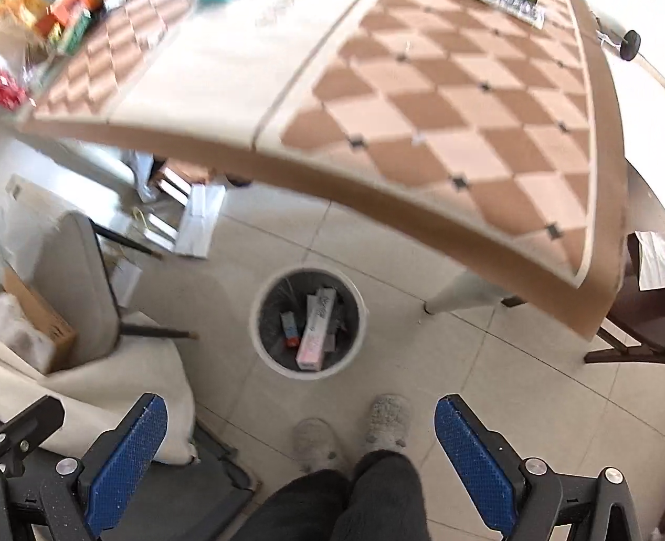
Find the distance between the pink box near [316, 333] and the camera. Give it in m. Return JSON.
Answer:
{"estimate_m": 0.700}
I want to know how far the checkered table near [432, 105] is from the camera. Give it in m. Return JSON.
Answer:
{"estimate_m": 0.241}
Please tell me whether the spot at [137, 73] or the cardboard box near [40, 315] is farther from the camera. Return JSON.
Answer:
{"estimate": "cardboard box near [40, 315]"}
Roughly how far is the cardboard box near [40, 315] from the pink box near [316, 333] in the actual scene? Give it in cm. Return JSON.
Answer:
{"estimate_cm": 59.5}
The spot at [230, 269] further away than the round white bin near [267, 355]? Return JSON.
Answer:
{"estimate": true}
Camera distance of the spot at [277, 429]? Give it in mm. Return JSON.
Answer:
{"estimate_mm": 869}
